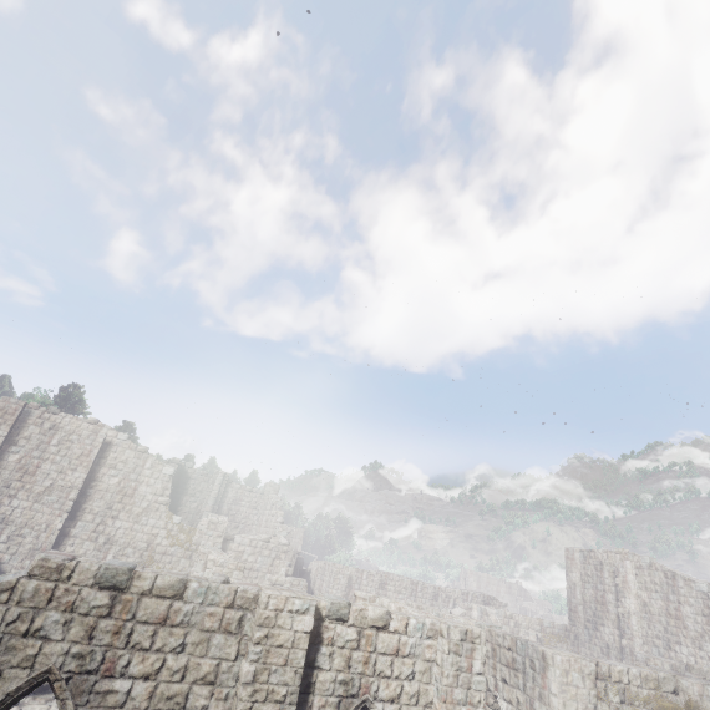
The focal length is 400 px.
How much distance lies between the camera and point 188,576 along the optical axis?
9.13 metres

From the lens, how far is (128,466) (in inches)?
1024

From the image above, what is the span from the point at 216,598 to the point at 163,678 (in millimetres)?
1632

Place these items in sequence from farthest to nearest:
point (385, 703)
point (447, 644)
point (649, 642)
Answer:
point (649, 642) → point (447, 644) → point (385, 703)

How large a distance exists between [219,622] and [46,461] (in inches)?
886

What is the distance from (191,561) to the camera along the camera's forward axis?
25.5 metres

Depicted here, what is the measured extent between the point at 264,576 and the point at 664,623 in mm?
27389

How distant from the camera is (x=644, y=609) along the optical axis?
28472 millimetres

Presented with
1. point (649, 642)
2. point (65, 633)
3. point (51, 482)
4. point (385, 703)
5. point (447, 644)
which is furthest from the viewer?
point (649, 642)

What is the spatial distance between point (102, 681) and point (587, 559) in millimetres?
37683

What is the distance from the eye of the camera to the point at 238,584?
9249mm

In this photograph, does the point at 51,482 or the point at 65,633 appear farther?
the point at 51,482

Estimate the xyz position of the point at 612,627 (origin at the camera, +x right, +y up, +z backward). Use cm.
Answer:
(1947, -2085, -3017)

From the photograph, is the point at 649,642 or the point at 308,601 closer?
the point at 308,601

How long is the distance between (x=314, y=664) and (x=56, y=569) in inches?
236

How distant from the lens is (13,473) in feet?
76.9

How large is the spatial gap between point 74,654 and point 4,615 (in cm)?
150

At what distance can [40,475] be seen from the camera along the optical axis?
23.9m

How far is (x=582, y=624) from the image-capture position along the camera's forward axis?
32288 millimetres

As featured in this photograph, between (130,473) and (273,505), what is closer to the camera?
(130,473)

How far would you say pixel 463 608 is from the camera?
1186 inches

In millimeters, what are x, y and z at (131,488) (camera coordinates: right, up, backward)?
(-14701, -8928, -25612)

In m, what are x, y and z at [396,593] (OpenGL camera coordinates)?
(3.36, -19.77, -32.32)
